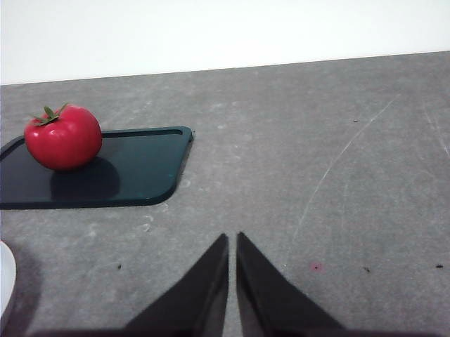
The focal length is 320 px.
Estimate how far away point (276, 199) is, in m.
0.32
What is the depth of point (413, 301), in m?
0.22
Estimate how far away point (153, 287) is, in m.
0.24
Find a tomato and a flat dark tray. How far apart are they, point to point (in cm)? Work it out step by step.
Tomato: pixel (64, 137), depth ≈ 35.0 cm
Flat dark tray: pixel (134, 169), depth ≈ 37.8 cm
Offset in the image plane ≈ 7.7 cm
Depth offset = 37.8 - 35.0 = 2.8 cm
Total distance = √(offset in the image plane² + depth offset²) = √(7.7² + 2.8²) = 8.2 cm
